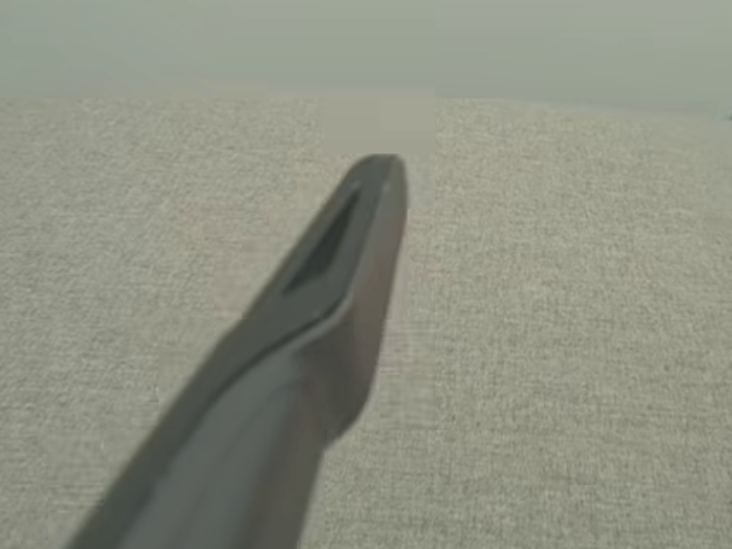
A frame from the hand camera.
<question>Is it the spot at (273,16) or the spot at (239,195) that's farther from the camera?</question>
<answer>the spot at (273,16)</answer>
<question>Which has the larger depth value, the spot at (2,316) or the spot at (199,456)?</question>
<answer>the spot at (2,316)</answer>
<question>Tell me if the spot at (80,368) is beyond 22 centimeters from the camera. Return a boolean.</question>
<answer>true</answer>
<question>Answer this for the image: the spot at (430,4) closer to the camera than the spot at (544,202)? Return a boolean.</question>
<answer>false</answer>
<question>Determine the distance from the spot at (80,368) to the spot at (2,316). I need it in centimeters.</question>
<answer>4.4 centimeters</answer>
